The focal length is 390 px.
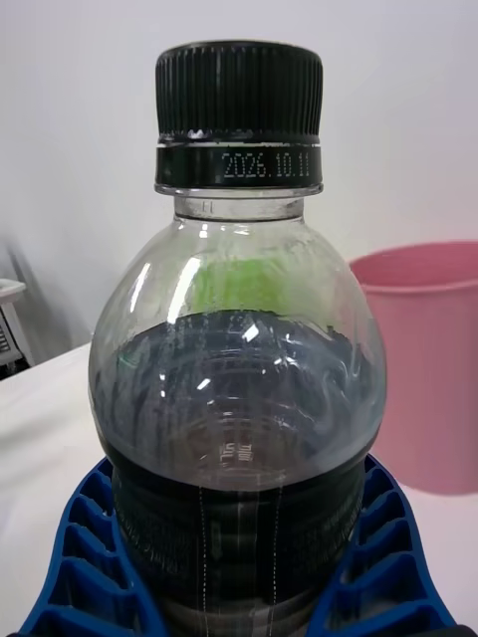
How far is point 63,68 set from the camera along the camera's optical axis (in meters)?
0.889

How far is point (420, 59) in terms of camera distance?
1.303ft

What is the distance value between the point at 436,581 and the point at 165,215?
0.746 metres

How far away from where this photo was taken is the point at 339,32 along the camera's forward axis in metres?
0.443

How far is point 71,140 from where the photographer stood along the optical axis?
3.266ft

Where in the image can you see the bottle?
(239, 398)

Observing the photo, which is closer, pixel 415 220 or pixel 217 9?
pixel 415 220

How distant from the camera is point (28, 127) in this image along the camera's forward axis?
3.738ft

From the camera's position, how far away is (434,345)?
0.332 m

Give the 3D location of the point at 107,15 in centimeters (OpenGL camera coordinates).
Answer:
(-23.7, 56.8, -71.7)

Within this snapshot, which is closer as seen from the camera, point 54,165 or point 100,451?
point 100,451

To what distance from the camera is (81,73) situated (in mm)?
845

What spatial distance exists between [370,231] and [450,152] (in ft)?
0.424

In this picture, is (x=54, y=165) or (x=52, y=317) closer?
(x=54, y=165)

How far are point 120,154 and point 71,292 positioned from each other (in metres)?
0.720

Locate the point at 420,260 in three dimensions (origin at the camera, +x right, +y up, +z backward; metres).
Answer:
(0.213, 0.070, -0.447)

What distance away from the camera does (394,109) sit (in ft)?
1.418

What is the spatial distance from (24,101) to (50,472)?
1048mm
